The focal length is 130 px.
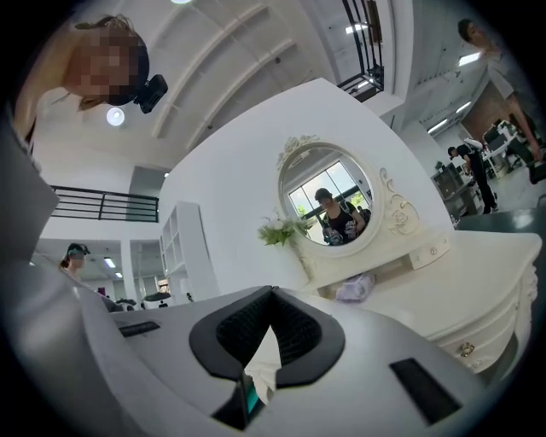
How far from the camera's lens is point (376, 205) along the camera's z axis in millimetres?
455

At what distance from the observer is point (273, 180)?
2.525 feet

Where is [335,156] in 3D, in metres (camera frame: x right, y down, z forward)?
(0.318, -0.314, 0.587)

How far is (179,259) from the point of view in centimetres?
110.5

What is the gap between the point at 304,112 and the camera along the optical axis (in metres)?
0.671

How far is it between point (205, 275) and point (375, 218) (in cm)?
131.7

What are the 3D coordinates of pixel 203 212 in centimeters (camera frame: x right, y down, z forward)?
(-74.1, -6.0, 126.0)

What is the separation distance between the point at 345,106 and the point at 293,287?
1026 mm

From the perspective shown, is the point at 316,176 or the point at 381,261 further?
the point at 316,176

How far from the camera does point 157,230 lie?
2.541m

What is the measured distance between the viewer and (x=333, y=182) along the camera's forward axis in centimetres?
59.6

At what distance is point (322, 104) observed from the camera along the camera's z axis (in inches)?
24.20

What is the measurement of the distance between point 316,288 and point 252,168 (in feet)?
2.698

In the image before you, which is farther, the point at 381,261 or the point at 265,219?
the point at 265,219

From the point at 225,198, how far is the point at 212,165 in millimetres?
481

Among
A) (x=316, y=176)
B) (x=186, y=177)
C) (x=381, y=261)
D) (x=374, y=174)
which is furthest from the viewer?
(x=186, y=177)

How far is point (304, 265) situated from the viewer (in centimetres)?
60.1

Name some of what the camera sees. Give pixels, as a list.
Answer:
- mirror [328,210]
